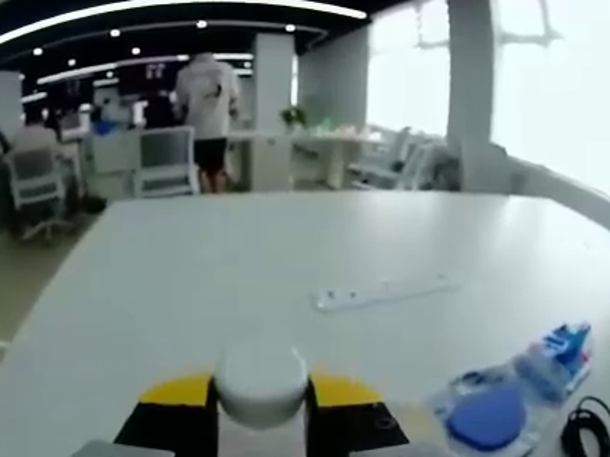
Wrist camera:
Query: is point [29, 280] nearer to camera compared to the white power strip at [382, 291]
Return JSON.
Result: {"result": false}
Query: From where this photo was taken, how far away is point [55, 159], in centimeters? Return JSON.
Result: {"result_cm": 188.2}
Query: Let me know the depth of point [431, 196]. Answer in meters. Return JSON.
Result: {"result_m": 1.117}
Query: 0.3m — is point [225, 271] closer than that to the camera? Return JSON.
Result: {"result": false}
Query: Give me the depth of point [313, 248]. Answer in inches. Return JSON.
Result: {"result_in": 23.9}
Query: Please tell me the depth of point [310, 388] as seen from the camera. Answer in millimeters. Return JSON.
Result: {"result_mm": 91}
